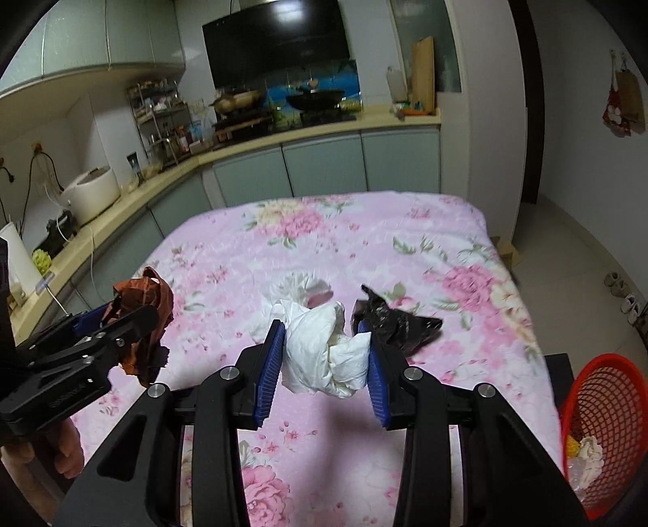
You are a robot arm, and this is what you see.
> Nearer to camera: the floral tabletop at pixel 284,454, or pixel 467,117?
The floral tabletop at pixel 284,454
> What's the z-distance of the white tissue wad at pixel 324,349 from the camera? Answer in cm.
10.4 cm
> how far away is the black scrap at pixel 397,324 from the camera in this shot
Answer in cm.
19.9 cm
